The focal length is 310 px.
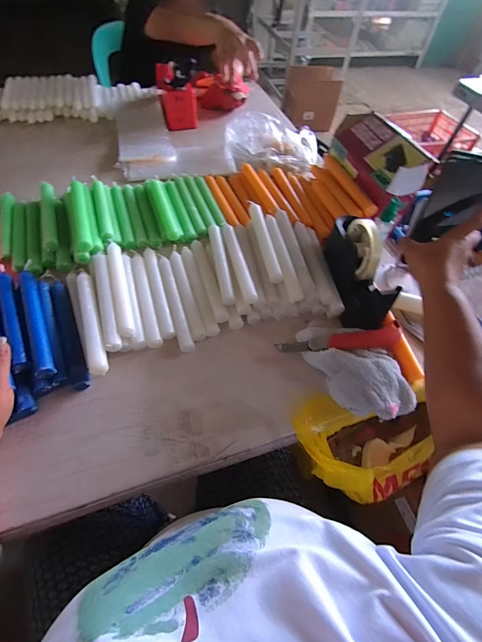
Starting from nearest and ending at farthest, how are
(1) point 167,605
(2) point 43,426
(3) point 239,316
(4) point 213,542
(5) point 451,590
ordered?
(5) point 451,590
(1) point 167,605
(4) point 213,542
(2) point 43,426
(3) point 239,316

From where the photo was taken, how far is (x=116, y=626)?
211 millimetres

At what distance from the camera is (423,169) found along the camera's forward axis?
0.537m

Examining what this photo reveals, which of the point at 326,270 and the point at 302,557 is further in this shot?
the point at 326,270

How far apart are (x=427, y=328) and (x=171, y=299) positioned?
37.4 cm

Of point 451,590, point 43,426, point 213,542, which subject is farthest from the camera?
point 43,426

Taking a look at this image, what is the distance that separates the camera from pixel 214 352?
0.462 m

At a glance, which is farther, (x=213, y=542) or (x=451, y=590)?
(x=213, y=542)

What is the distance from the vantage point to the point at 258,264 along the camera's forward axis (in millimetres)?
529

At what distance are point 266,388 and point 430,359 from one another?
0.213 metres

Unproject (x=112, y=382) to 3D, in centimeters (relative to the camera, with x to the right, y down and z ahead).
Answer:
(-18.0, 8.6, 43.0)

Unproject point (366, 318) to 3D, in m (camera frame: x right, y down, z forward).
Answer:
(0.201, -0.004, 0.490)

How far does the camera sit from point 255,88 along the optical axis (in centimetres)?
112.1

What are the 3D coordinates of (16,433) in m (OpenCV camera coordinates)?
(-0.282, 0.141, 0.384)

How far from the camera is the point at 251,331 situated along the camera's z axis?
1.600 ft

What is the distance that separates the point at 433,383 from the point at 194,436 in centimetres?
30.7

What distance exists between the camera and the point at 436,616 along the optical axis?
0.170 metres

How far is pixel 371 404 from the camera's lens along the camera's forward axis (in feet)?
1.355

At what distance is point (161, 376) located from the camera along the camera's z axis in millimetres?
438

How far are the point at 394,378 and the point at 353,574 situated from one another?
0.284 m

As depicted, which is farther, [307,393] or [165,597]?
[307,393]

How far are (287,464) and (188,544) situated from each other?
0.317 meters

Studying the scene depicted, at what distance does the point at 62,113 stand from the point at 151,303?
0.763 metres
